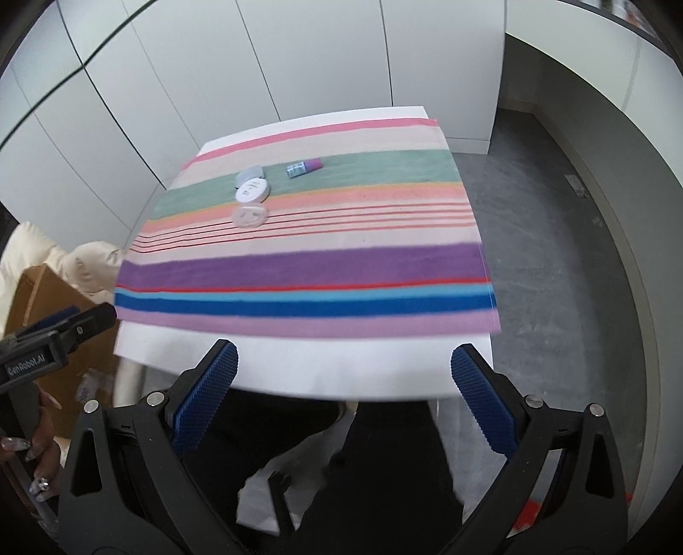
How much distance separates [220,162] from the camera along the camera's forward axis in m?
0.49

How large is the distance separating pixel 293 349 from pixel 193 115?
3.891ft

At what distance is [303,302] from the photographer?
29.3cm

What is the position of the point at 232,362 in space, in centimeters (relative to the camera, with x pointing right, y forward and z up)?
(-4.9, 10.6, -4.2)

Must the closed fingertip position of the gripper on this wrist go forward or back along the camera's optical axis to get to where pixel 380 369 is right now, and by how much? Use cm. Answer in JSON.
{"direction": "forward", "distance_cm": 11.6}

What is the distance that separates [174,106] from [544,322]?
5.488 ft

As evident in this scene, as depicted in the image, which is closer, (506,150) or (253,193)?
(253,193)

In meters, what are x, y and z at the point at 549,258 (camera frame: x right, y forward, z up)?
(0.723, 0.712, 0.039)

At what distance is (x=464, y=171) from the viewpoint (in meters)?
0.97

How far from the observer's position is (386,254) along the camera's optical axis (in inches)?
12.06

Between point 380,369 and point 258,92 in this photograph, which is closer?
point 380,369

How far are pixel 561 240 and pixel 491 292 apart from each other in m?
0.82

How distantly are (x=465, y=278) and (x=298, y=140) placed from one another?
397 mm

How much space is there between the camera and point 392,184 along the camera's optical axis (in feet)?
1.19

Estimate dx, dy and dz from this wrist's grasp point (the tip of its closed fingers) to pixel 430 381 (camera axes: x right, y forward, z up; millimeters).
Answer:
(85, 100, -73)

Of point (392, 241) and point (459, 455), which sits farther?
point (459, 455)

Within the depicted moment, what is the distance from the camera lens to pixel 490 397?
2.87 inches

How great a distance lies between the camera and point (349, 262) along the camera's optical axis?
31.0cm

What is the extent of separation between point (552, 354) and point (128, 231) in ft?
6.26

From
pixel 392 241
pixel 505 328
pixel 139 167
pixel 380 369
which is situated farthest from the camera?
pixel 139 167

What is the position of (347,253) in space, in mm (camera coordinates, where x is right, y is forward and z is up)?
(6, 316, 19)

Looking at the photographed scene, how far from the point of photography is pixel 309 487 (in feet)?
1.73

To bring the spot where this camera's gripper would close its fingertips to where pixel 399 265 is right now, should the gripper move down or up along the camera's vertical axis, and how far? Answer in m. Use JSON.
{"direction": "up", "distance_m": 0.041}

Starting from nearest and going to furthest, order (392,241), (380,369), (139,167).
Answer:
(380,369) → (392,241) → (139,167)

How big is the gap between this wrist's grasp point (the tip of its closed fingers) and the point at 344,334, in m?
0.14

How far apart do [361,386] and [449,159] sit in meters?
0.35

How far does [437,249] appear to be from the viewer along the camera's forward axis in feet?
0.97
